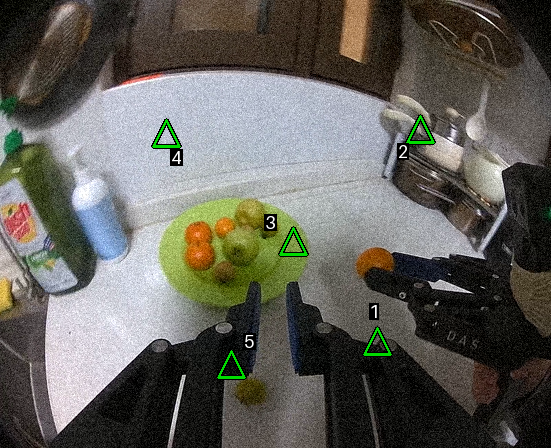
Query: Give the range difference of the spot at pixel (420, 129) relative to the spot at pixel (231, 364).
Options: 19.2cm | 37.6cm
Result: 37.6cm
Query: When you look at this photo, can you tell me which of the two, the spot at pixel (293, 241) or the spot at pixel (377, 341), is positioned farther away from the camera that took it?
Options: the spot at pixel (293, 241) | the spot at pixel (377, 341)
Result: the spot at pixel (293, 241)
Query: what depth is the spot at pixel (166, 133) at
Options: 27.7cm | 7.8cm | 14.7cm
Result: 27.7cm
